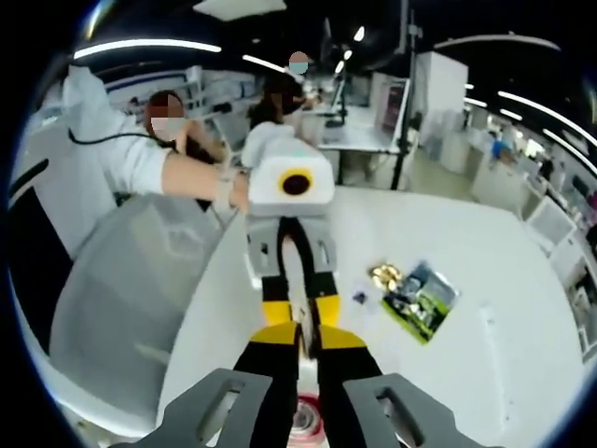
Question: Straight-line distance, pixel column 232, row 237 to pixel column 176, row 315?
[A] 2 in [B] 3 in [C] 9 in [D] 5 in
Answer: C

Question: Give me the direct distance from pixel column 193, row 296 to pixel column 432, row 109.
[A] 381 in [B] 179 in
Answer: B

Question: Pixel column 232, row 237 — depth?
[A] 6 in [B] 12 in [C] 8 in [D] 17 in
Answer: D

